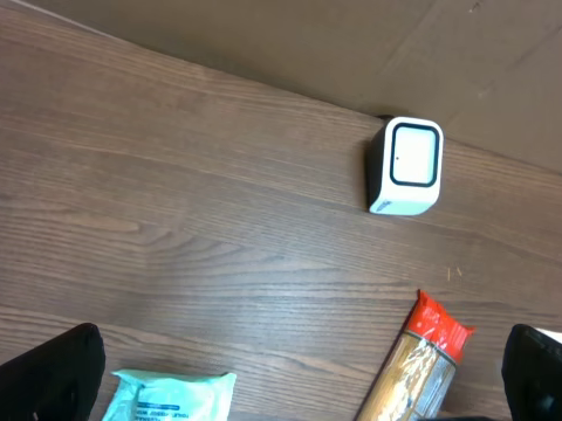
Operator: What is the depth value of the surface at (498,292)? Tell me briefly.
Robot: In camera coordinates, the surface at (498,292) has a depth of 56.4 cm.
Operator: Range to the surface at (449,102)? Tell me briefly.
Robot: The surface at (449,102) appears at a camera distance of 54.7 cm.
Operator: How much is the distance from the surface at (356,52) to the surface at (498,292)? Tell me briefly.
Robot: Going straight from the surface at (356,52) to the surface at (498,292) covers 41.4 cm.
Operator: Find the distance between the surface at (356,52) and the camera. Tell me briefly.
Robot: Measured from the camera, the surface at (356,52) is 49.2 cm away.
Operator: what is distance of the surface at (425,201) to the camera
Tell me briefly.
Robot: The surface at (425,201) appears at a camera distance of 51.8 cm.
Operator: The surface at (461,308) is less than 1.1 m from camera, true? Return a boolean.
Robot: true
